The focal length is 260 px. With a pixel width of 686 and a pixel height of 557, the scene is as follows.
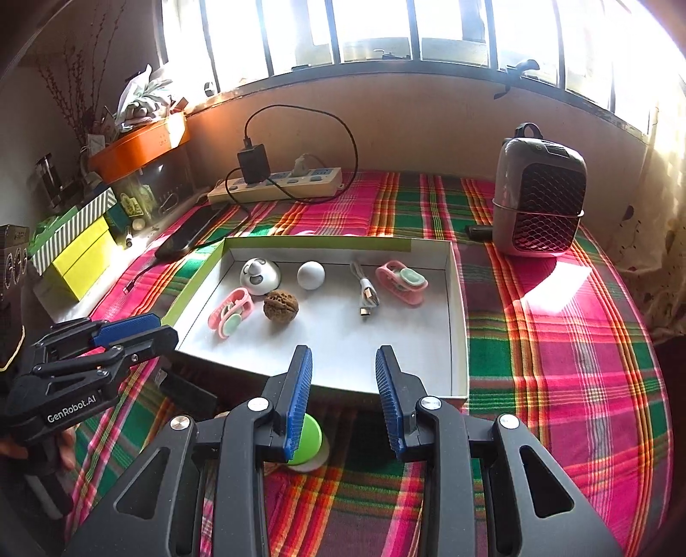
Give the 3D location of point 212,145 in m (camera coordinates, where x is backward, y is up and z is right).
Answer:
(-0.503, 0.335, -0.305)

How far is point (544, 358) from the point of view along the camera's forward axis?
0.163m

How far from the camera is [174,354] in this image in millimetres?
180

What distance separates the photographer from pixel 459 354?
0.163 meters

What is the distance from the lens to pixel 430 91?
33.8 centimetres

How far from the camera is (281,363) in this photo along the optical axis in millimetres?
196

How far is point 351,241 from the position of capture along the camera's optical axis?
0.806ft

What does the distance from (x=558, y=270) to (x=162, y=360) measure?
0.437m

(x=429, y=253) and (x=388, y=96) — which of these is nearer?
(x=429, y=253)

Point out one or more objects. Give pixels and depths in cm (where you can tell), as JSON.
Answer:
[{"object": "walnut", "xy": [280, 304], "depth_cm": 20.9}, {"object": "barred window", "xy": [386, 30]}, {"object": "white box", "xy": [458, 325]}, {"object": "green disc", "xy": [309, 436], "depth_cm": 12.6}, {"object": "plaid cloth", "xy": [553, 295], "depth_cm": 20.6}]

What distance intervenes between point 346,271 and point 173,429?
0.217 metres

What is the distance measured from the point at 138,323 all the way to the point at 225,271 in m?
0.135

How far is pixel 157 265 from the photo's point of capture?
0.327 m

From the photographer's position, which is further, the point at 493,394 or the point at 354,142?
the point at 354,142

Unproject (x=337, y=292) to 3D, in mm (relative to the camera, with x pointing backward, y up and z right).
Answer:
(-242, -5, -3)

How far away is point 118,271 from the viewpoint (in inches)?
13.73

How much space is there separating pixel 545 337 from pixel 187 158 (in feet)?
2.395

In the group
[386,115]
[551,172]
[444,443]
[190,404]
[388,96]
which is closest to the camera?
[444,443]
